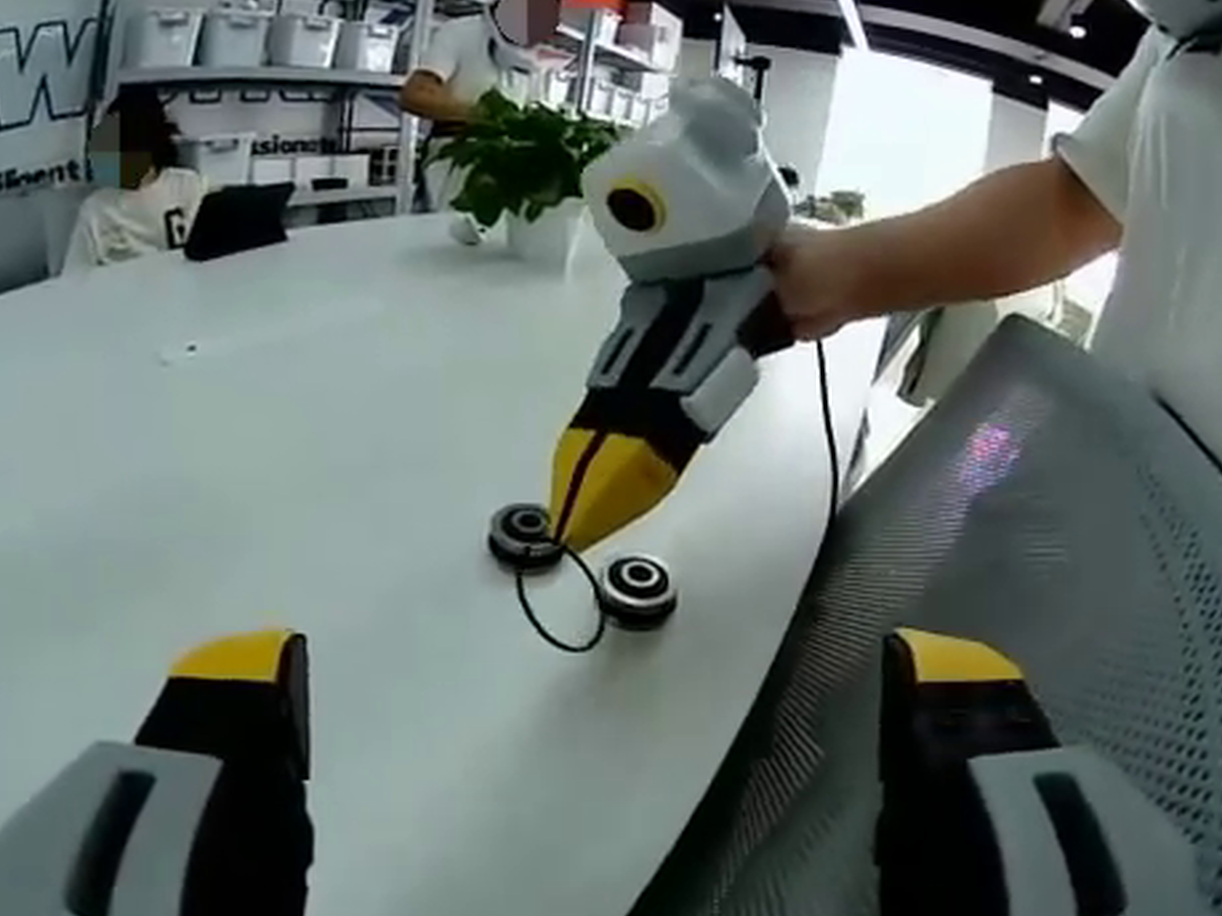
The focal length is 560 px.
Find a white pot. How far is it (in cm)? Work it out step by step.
Pixel: (547, 240)
Opposite edges: (506, 218), (576, 237)
Span in the image = √((576 − 506)² + (237 − 218)²) = 73 px
Real span ≈ 13.2 cm
Distance from the camera = focal length × real span / span in the image = 560 × 13.2 / 73 = 101.3 cm
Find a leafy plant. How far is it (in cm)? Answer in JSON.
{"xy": [523, 161], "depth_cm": 88.8}
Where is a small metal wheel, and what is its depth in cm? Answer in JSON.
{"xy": [640, 600], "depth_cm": 26.0}
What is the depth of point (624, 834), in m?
0.160
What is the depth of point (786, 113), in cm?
516.2
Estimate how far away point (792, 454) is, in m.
0.461
